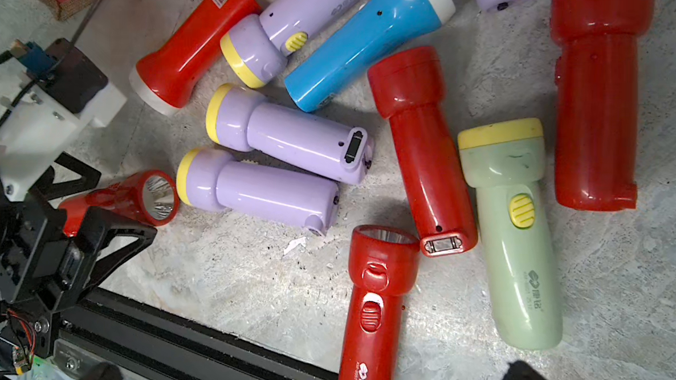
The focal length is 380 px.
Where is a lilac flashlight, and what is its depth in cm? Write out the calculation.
Pixel: (317, 144)
Edges: (281, 159), (297, 110)
Size in the image = sqrt((297 - 281)**2 + (159 - 110)**2) = 52 px
Actual size ~ 3.5 cm
Depth = focal length * actual size / size in the image = 380 * 3.5 / 52 = 25.6 cm
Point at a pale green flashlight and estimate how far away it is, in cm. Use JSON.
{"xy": [500, 149], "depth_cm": 21.5}
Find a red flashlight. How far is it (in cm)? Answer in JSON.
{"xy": [602, 0], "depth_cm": 19.9}
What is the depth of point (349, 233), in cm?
29.1
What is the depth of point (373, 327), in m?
0.245
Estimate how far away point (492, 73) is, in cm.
26.0
